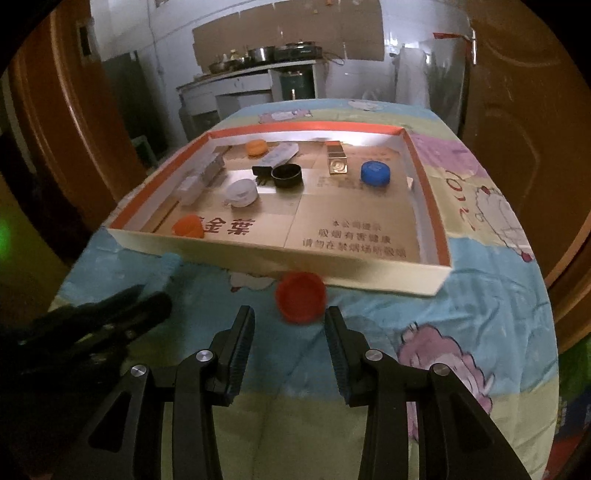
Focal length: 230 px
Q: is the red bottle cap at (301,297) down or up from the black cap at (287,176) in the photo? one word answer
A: down
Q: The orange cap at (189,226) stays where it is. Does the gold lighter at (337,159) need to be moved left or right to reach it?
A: left
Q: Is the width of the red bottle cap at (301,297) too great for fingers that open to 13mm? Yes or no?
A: Yes.
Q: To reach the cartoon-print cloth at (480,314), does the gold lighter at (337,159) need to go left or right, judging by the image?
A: right
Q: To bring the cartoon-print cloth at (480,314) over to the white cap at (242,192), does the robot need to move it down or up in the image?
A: up
